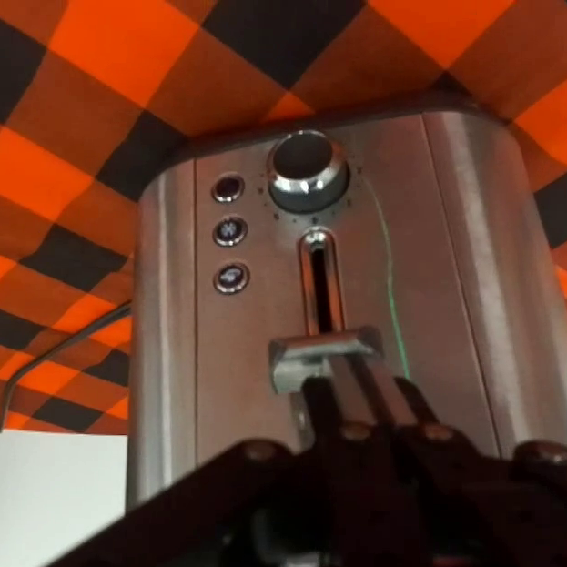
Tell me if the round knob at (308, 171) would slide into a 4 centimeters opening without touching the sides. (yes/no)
Yes
